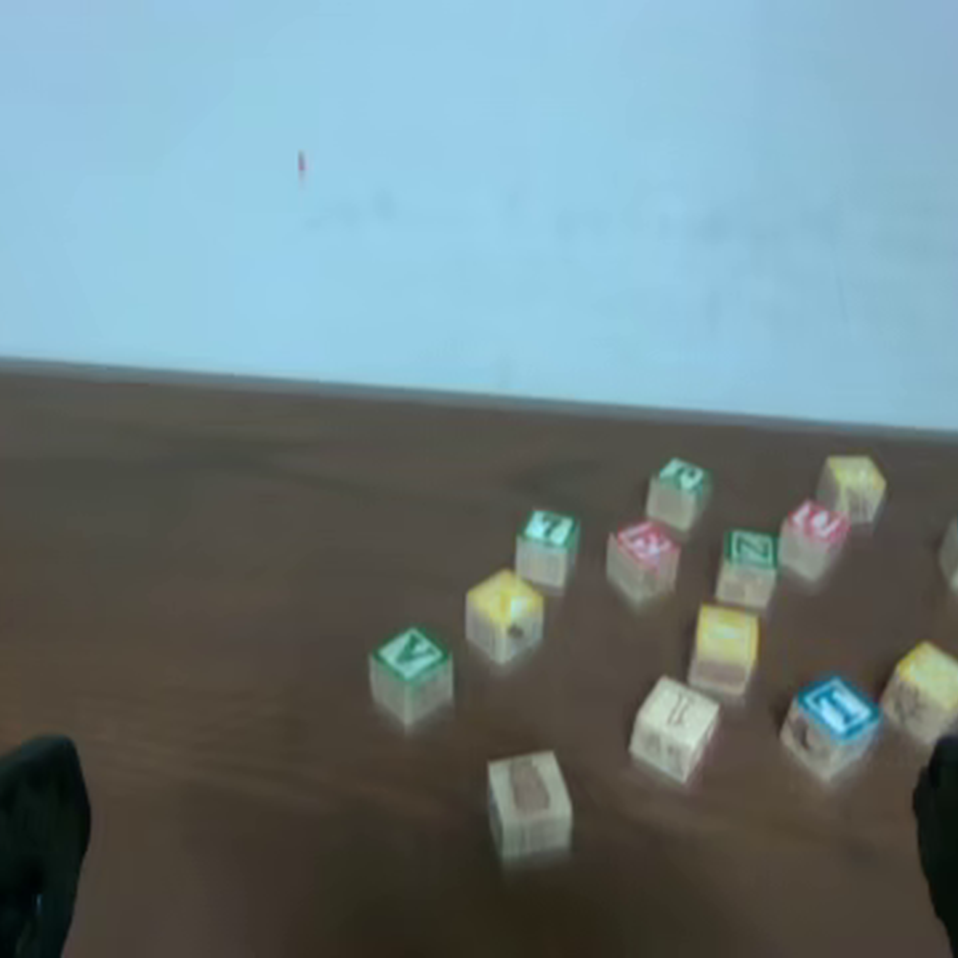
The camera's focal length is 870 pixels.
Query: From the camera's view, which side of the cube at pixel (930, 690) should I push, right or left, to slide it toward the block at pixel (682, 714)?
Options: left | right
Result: right
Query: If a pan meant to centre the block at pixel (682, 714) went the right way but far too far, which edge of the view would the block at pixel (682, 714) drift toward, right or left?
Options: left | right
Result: left
